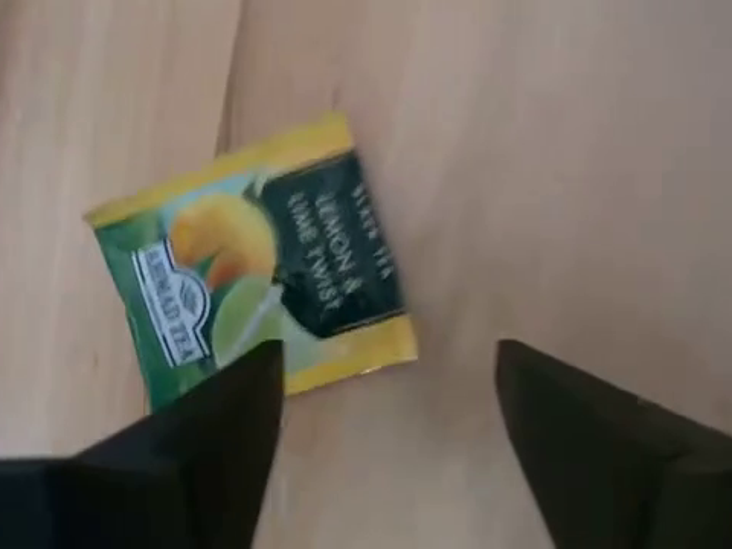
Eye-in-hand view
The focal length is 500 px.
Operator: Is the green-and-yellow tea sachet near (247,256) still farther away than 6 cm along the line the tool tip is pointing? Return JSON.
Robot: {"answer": false}
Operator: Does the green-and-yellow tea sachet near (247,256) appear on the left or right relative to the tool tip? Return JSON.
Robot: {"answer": "left"}
